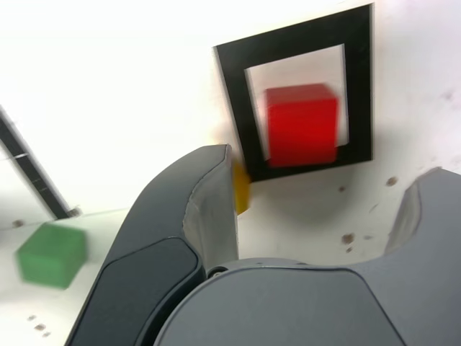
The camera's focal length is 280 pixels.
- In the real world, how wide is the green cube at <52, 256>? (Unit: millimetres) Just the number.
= 57
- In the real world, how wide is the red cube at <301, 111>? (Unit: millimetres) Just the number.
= 39
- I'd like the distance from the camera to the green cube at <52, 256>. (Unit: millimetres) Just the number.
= 240
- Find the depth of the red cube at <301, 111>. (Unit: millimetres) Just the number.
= 159
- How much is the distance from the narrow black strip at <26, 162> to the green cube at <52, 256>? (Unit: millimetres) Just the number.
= 83
